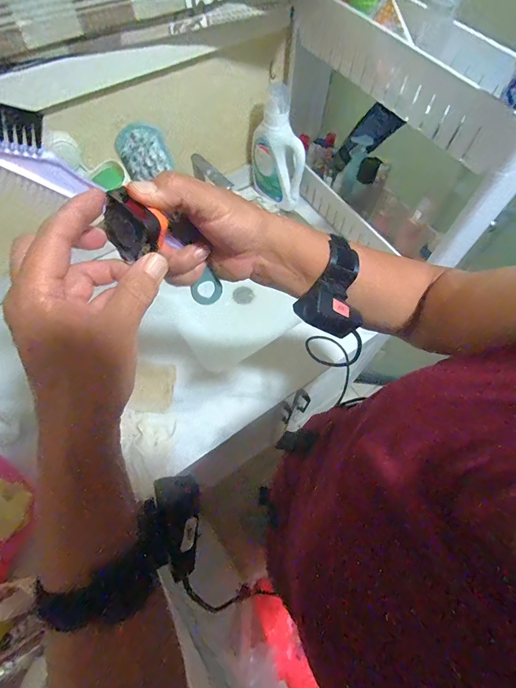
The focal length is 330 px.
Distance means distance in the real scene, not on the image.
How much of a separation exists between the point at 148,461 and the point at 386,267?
475mm

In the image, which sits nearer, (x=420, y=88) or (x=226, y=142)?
(x=420, y=88)

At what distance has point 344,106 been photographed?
0.69m

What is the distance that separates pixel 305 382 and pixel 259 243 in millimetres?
440

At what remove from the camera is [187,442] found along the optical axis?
0.60 meters

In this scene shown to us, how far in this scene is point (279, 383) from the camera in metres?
0.66

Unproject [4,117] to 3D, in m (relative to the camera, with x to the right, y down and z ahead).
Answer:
(-0.150, -0.134, 0.193)

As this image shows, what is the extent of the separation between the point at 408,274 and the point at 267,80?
647mm

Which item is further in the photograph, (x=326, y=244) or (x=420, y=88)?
(x=420, y=88)

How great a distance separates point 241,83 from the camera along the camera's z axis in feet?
2.36

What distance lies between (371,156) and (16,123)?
75.6 centimetres

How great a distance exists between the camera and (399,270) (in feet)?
1.15

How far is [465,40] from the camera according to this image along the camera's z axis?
0.51 meters

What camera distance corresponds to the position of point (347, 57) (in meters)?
0.58

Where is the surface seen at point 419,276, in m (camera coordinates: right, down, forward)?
(0.172, -0.071, 0.346)

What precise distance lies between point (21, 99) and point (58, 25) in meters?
0.11

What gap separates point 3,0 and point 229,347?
65.4cm

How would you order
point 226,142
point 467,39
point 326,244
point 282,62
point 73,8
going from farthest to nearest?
1. point 226,142
2. point 282,62
3. point 467,39
4. point 73,8
5. point 326,244

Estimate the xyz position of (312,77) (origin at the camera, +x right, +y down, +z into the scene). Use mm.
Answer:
(118, -583, 711)

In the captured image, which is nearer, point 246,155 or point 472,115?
point 472,115

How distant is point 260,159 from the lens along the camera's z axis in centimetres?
80.5

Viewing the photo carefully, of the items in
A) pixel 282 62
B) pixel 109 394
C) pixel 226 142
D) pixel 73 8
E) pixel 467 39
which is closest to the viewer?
pixel 109 394

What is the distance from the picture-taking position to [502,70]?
1.616ft
